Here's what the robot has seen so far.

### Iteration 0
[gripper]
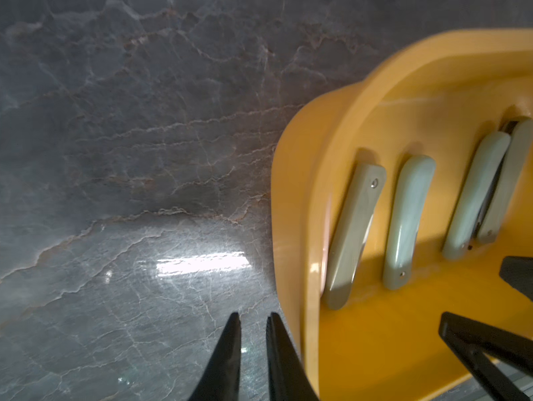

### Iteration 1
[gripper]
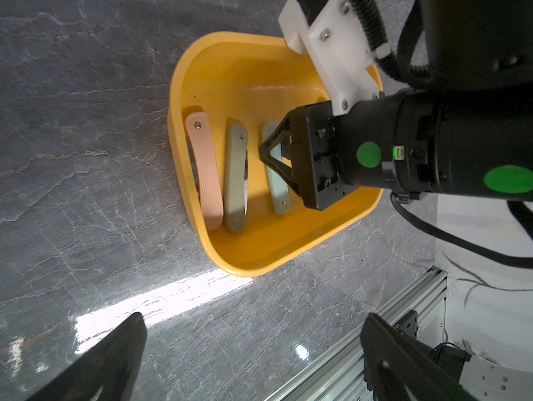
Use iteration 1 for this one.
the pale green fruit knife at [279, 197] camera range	10.2 inches
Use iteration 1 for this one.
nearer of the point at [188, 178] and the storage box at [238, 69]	The point at [188, 178]
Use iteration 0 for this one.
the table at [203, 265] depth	5.2 inches
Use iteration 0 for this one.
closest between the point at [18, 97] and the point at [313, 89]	The point at [18, 97]
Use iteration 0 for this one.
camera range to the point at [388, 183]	6.3 inches
